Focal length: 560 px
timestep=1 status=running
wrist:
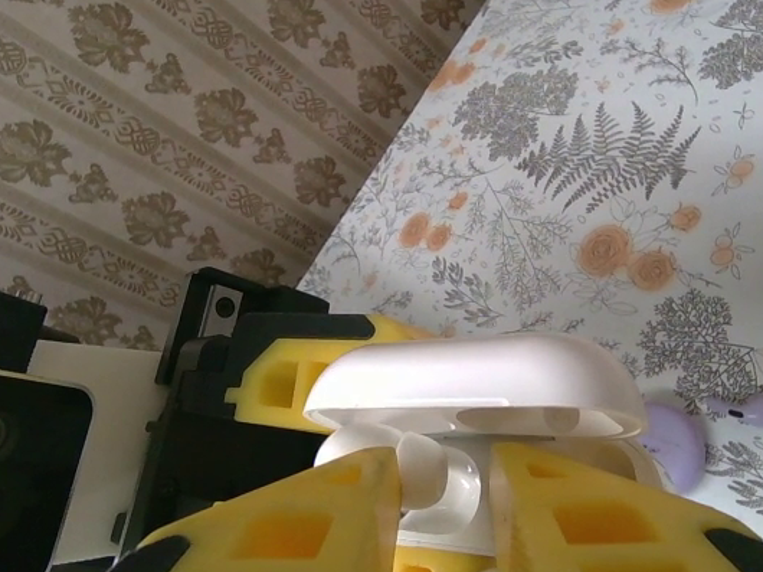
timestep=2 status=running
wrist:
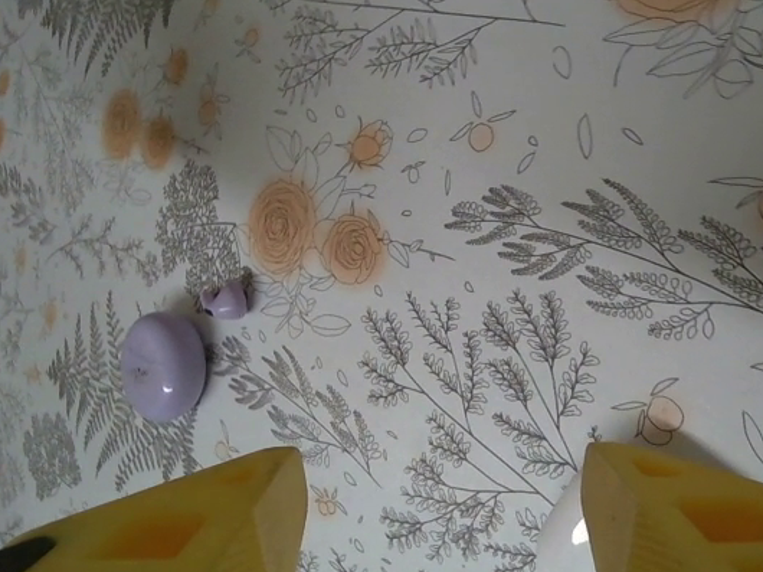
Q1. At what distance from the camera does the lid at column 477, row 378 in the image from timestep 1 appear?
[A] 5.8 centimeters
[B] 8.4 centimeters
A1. B

